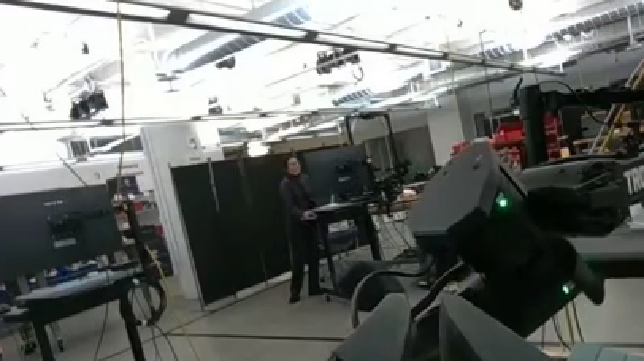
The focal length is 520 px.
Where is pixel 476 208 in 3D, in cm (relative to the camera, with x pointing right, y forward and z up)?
(8.9, 28.8, -1.6)

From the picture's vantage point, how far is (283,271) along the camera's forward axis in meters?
5.810

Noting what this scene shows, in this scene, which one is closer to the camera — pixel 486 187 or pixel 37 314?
pixel 486 187

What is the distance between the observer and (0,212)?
109.43 inches

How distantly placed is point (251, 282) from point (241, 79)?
216.2cm

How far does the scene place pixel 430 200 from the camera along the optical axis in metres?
0.336

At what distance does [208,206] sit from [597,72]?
13.450 ft

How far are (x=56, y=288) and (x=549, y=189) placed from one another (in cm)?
309.7

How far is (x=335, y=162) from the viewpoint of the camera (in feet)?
16.132

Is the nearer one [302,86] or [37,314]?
[37,314]

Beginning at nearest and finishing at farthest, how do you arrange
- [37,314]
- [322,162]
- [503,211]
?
[503,211]
[37,314]
[322,162]

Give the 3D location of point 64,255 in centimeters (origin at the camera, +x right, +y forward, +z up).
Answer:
(-141.2, 295.7, -42.2)

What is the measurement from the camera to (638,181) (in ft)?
1.301

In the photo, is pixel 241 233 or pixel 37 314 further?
pixel 241 233

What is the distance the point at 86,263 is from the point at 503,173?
3171mm

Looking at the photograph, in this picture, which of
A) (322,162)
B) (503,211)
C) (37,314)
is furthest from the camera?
(322,162)

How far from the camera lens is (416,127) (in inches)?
205.31

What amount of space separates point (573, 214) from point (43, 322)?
3.131 meters

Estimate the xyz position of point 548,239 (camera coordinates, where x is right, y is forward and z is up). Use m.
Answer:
(0.145, 0.315, -0.038)

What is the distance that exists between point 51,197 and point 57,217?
11.6 centimetres

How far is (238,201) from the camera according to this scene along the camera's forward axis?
569.8 centimetres

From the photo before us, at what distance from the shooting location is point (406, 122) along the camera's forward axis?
17.204ft

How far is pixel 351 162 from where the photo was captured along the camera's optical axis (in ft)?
16.138
